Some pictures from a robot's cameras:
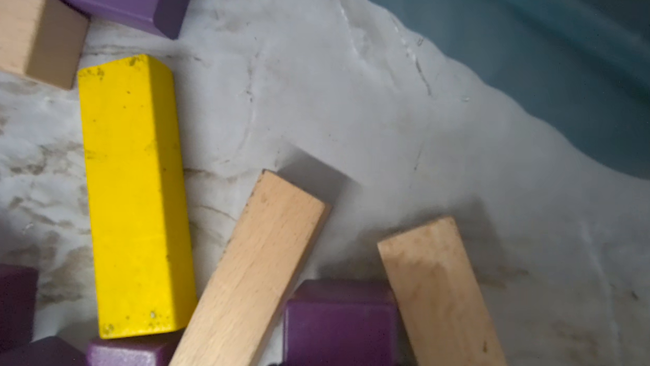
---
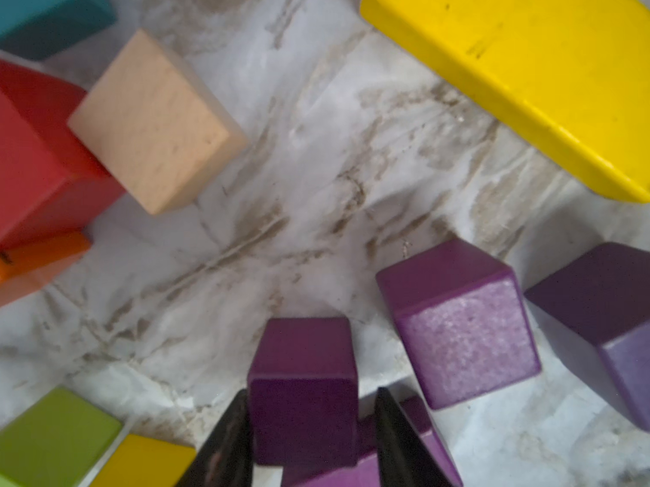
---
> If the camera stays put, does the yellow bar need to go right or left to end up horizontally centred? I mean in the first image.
Right
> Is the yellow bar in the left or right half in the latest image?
Right
